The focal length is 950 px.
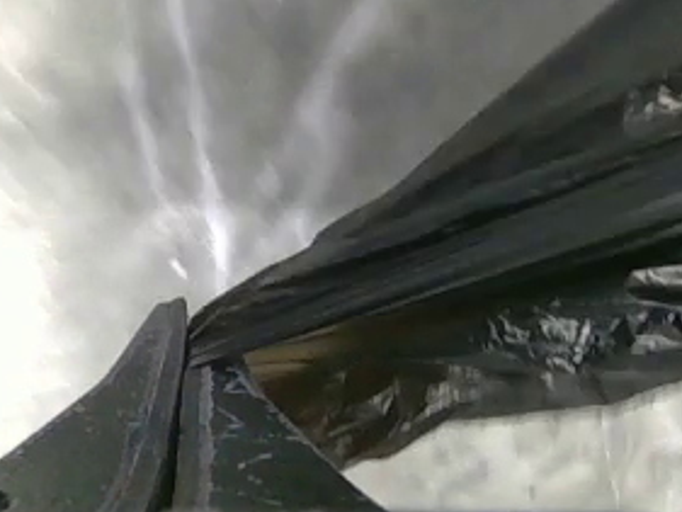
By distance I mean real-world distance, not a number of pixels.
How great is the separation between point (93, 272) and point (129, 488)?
0.142m

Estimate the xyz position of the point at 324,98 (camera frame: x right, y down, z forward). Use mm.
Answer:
(-4, -35, 213)

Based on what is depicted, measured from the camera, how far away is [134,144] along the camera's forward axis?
206mm

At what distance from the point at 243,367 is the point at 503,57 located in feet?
0.427

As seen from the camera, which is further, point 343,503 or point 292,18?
point 292,18

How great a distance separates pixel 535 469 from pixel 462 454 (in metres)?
0.022

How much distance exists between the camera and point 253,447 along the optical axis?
0.295 feet

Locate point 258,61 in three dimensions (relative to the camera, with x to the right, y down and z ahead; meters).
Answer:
(-0.018, -0.043, 0.206)

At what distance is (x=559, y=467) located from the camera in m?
0.268

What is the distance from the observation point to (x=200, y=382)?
108mm

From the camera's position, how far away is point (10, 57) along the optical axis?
19.2 cm

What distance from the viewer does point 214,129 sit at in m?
0.209

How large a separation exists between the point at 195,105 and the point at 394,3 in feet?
0.161

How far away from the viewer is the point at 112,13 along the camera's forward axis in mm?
194

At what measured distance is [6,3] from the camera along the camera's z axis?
18.8 cm

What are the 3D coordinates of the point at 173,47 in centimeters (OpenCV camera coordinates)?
(-3.6, -4.5, 20.0)

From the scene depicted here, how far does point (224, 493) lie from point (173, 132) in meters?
0.140

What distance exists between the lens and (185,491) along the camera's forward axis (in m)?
0.079
